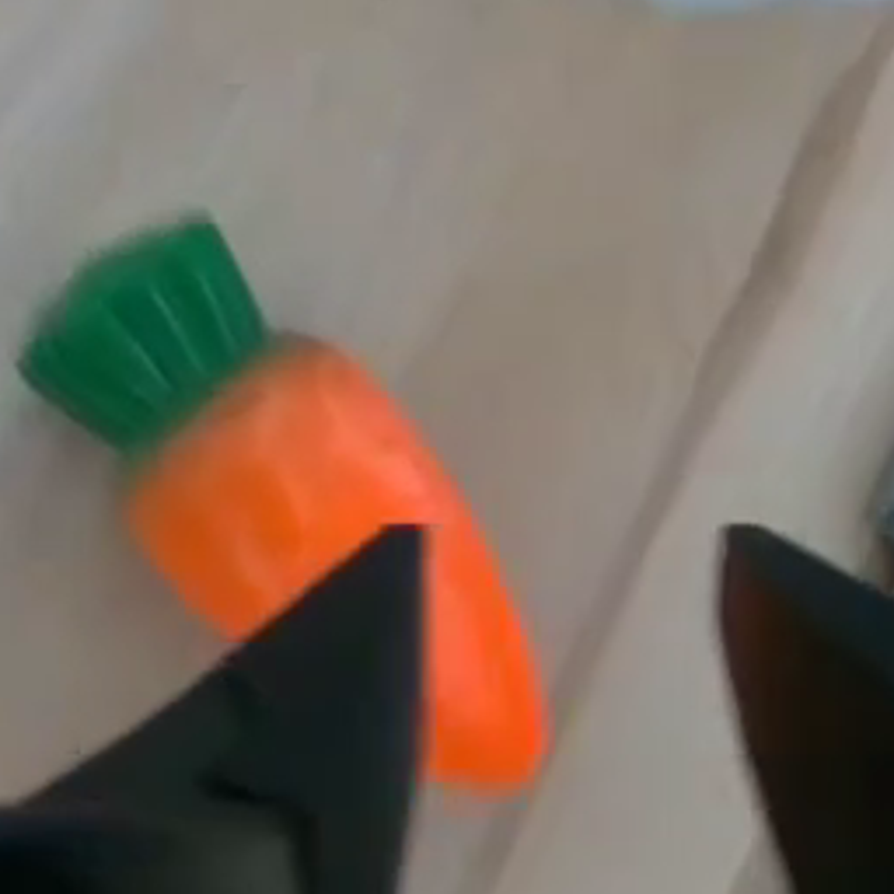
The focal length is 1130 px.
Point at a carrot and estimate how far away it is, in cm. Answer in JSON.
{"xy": [267, 441], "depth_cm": 15.5}
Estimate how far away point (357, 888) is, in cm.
7.3
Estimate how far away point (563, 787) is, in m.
0.193
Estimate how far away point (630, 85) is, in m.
0.221
